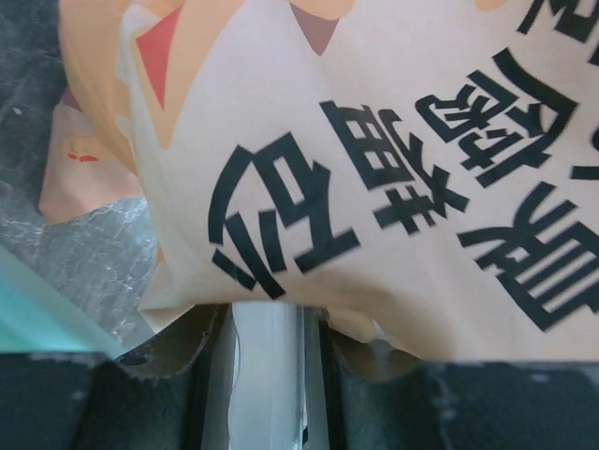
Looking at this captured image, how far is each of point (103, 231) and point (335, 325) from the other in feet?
0.544

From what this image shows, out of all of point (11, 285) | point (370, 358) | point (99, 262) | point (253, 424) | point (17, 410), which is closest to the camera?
point (17, 410)

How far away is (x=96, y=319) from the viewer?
225 millimetres

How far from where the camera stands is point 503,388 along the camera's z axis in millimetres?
33

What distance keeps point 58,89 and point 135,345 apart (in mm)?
155

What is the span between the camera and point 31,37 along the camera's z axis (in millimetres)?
161

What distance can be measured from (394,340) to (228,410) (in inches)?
2.06

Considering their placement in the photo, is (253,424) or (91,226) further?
(91,226)

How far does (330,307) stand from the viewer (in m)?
0.091

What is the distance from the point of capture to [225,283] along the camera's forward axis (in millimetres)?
99

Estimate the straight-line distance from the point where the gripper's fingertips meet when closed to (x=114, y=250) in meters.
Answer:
0.115

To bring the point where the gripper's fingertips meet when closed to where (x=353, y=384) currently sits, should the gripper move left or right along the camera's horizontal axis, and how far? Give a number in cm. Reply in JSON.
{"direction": "right", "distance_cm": 1.8}

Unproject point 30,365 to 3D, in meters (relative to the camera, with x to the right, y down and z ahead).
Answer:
(-0.022, 0.012, 0.032)

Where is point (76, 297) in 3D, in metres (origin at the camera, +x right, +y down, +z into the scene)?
(-0.122, 0.040, 0.213)

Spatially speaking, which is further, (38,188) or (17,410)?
(38,188)

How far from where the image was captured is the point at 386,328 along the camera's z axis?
0.087m

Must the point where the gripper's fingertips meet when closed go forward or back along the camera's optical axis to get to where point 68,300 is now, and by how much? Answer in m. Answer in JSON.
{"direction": "forward", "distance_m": 0.062}

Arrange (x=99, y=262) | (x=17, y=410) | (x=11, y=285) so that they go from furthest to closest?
(x=99, y=262) > (x=11, y=285) > (x=17, y=410)

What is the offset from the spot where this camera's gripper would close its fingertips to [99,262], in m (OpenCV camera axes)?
(-0.098, 0.001, 0.065)

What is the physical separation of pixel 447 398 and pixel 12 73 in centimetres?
20.0

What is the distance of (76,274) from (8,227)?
4.1 cm

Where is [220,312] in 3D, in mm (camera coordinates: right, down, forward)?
(-20, 22, 98)

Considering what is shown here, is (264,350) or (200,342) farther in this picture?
(264,350)

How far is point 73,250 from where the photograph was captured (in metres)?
0.203

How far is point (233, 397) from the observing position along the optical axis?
4.35 inches

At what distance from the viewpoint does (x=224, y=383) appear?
9.3cm

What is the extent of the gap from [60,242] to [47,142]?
5.1 cm
